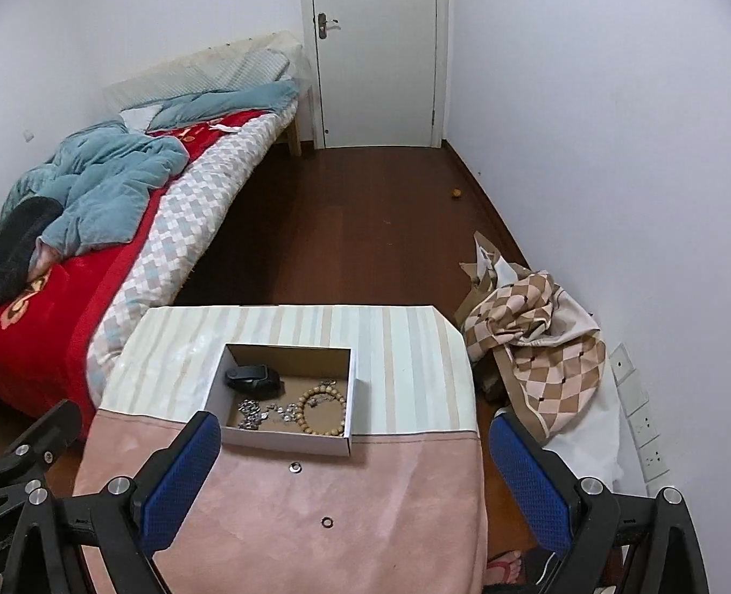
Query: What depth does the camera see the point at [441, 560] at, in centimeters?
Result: 27.3
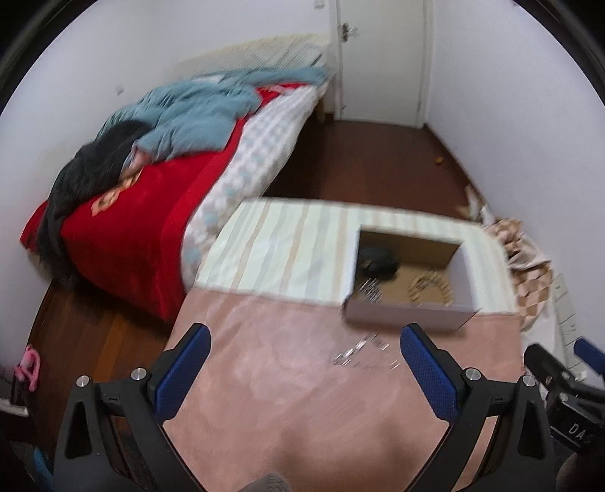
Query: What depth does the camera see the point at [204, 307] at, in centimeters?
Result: 32.9
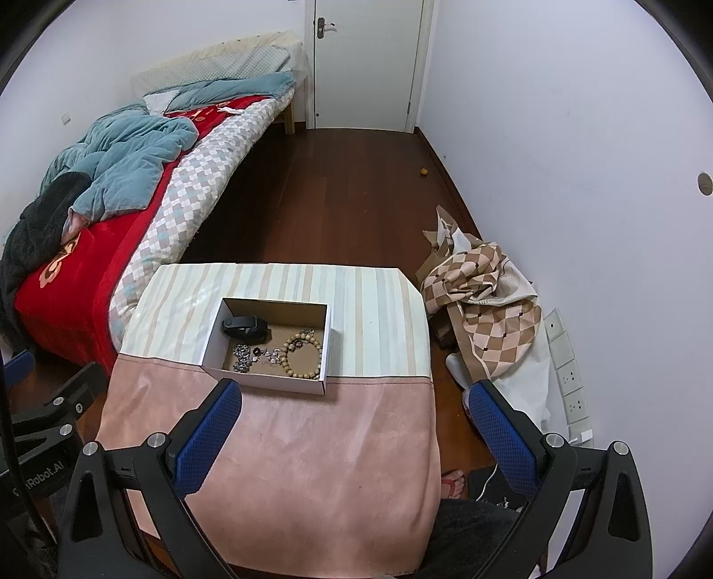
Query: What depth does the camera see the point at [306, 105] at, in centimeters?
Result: 177.1
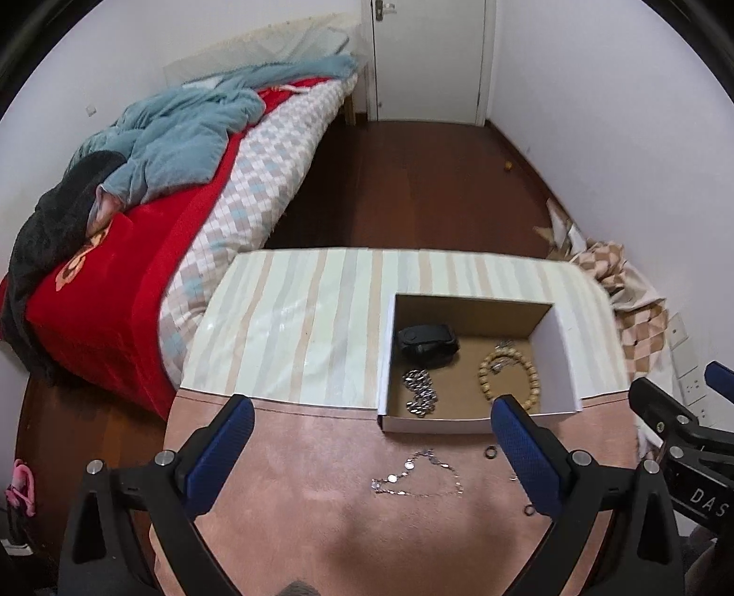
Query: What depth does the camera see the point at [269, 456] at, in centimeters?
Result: 24.2
